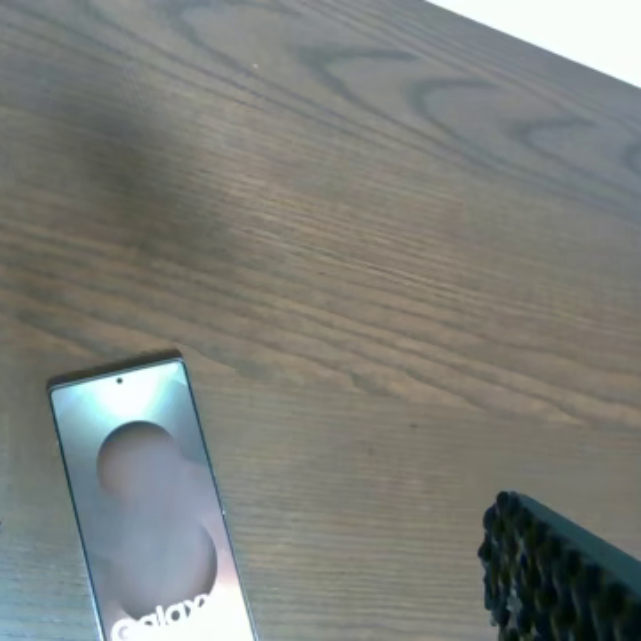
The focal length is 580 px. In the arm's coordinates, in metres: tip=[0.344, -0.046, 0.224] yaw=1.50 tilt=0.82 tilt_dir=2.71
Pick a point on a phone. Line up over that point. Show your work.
Phone: at (125, 417)
Spot straight below the gripper: (78, 506)
Error right in the picture ≈ 0.020 m
Error up in the picture ≈ 0.046 m
Picture right, in the arm's axes = (cos(yaw), sin(yaw)) = (cos(1.50), sin(1.50)) = (0.071, 0.997)
Picture up, in the arm's axes = (-sin(yaw), cos(yaw)) = (-0.997, 0.071)
Move = error right × picture right + error up × picture up = 0.020 × (0.071, 0.997) + 0.046 × (-0.997, 0.071) = (-0.044, 0.023) m
Target = tip + move = (0.344, -0.046) + (-0.044, 0.023) = (0.300, -0.023) m
Distance to move = √((-0.044)² + 0.023²) = 0.050 m
Lined up to begin with (within 0.02 m)? 0.050 ≥ 0.02, so no
